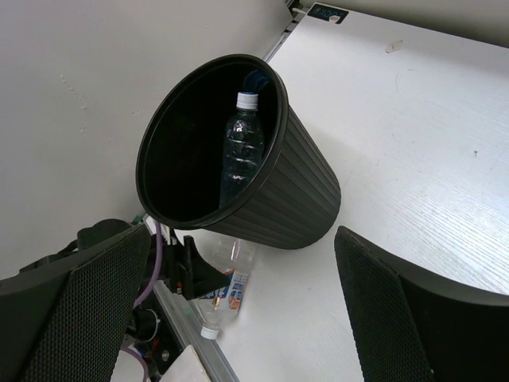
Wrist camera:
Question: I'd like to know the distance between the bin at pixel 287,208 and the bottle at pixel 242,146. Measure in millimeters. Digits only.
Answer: 119

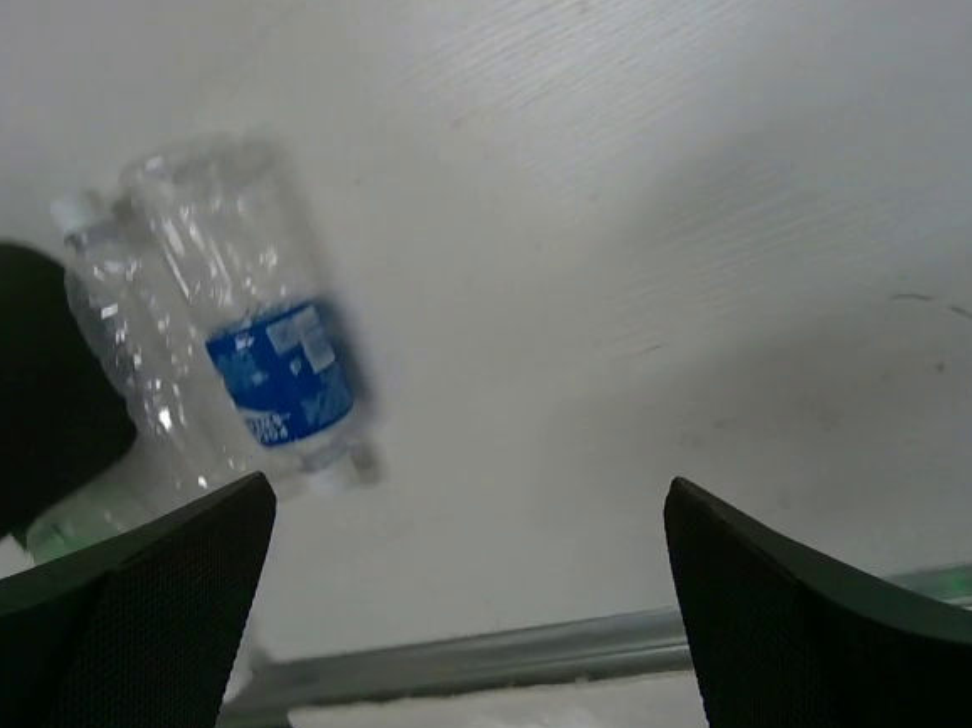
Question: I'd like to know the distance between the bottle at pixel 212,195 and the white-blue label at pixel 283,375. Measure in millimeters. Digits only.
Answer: 128

